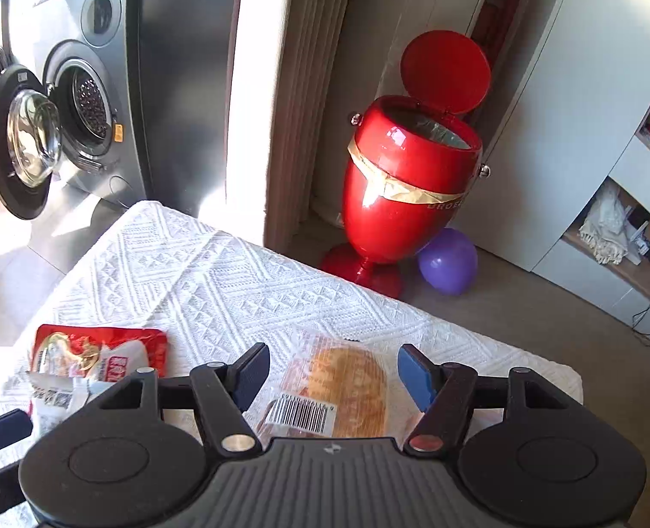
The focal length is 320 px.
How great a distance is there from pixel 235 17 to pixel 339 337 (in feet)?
1.575

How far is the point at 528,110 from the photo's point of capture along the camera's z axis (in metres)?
0.761

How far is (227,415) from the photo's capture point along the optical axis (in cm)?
6.4

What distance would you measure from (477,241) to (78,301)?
50.13 inches

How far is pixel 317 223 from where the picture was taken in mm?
1089

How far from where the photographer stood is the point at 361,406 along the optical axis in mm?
182

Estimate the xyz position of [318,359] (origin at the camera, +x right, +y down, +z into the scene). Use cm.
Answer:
(-0.4, 6.3, 20.6)

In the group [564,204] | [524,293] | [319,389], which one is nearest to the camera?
[319,389]

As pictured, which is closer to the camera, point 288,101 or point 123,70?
point 288,101

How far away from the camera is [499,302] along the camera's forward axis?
1.056m

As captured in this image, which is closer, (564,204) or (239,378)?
(239,378)

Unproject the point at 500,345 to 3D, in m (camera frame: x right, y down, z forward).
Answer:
(0.174, 0.079, 0.276)

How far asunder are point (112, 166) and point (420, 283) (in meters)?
1.099

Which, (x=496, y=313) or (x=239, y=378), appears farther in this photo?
(x=496, y=313)

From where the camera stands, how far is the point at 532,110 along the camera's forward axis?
2.475 ft

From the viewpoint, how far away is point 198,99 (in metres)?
0.592

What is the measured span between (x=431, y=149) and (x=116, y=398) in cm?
53.2

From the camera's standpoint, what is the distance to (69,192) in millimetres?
1003

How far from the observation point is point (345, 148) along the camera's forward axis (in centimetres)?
88.6

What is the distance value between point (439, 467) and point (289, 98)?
560mm

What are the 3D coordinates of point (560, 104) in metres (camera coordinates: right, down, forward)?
(0.718, -0.501, 0.694)

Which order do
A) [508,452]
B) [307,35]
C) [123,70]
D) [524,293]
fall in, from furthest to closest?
[524,293] → [123,70] → [307,35] → [508,452]

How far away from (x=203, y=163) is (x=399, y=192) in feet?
1.579
